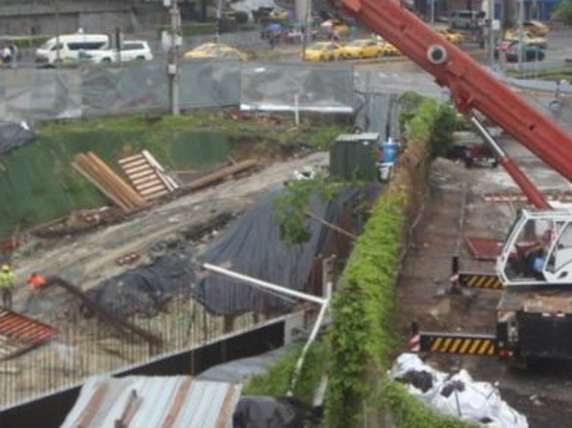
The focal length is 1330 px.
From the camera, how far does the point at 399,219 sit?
24.4 meters

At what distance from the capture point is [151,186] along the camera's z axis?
37.1 meters

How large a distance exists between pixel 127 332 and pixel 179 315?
1.54 meters

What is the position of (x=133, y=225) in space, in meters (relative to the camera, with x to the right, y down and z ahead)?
(-3.86, 0.28, 33.94)

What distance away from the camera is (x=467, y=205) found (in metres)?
31.5

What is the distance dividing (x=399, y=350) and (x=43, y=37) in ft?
170

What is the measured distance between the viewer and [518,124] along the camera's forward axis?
21.4m

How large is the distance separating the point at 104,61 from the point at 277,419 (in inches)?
1412

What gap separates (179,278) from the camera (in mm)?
28449

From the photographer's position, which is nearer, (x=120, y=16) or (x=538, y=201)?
(x=538, y=201)

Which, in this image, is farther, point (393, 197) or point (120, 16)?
point (120, 16)

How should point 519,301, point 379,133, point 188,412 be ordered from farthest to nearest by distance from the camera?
1. point 379,133
2. point 519,301
3. point 188,412

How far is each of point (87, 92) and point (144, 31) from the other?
3724cm

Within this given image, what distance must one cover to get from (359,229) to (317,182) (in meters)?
2.08

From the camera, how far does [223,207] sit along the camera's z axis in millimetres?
33979

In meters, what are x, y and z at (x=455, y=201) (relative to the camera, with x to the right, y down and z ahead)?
(4.11, -0.30, 32.03)

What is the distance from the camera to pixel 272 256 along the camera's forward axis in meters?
28.7

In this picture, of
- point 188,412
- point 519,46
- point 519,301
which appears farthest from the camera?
point 519,46

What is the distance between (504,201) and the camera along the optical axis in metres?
30.5

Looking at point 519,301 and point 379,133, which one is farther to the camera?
point 379,133

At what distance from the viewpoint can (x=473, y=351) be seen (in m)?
19.7

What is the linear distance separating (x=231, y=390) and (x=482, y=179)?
1924 centimetres

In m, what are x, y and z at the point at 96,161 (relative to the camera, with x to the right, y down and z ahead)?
(-5.27, -1.46, 37.22)
